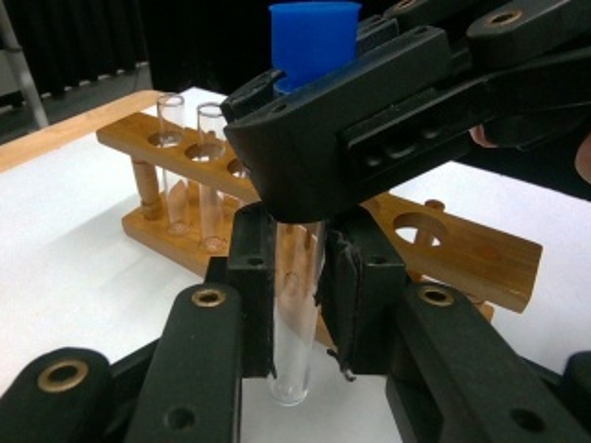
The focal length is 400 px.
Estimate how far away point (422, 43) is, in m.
0.07
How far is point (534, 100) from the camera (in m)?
0.06
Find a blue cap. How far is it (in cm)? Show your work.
Position in the image: (313, 24)
Edge pixels: (272, 47), (353, 47)
Apparent size = 353 − 272 = 81 px
Real size ≈ 1.4 cm
Distance from the camera = focal length × real size ÷ apparent size = 400 × 1.4 ÷ 81 = 6.9 cm
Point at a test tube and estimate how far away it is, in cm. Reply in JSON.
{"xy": [300, 237], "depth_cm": 8.2}
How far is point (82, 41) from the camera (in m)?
2.07
